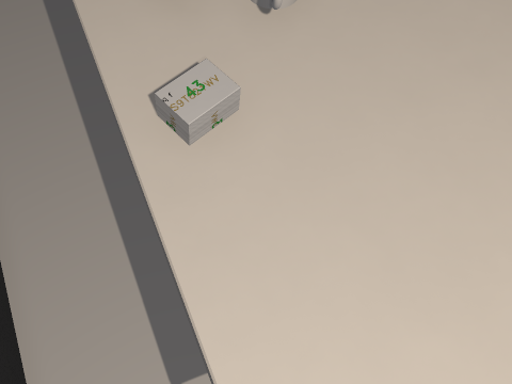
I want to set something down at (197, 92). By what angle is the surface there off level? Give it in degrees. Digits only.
0
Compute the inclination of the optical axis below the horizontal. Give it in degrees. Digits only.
61
